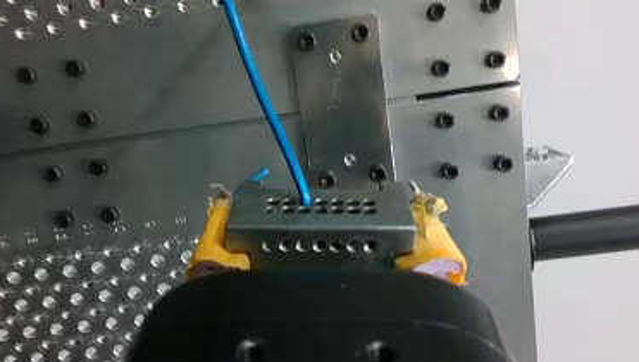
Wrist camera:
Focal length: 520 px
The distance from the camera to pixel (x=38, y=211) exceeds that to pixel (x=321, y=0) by 4.7 centimeters.
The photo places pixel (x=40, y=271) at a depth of 35.9 centimeters.
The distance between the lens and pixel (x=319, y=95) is 31.7 centimeters.
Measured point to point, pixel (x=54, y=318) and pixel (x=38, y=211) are 7.7 centimeters apart.
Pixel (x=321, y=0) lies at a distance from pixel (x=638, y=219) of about 24.8 centimeters.
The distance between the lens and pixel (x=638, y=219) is 34.0 centimeters.
